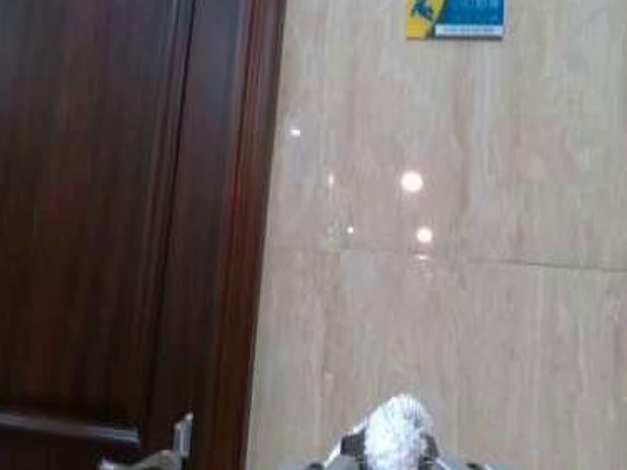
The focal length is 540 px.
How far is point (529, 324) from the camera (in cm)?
62.0
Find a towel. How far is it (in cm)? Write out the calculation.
Pixel: (397, 450)
Edges: (364, 451), (427, 451)
Size in the image = 427 - 364 = 63 px
Actual size ~ 2.3 cm
Distance from the camera = focal length * actual size / size in the image = 540 * 2.3 / 63 = 19.7 cm
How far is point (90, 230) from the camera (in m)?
0.82
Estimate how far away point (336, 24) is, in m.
0.70
